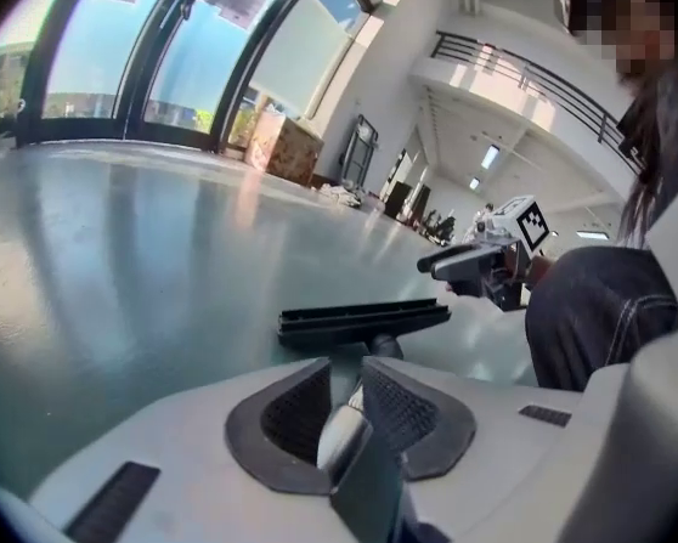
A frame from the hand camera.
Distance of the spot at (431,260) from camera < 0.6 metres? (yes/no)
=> Yes
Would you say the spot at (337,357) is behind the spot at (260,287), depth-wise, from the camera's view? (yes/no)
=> No
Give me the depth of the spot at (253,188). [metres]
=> About 0.762 metres
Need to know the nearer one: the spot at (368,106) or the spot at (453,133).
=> The spot at (368,106)
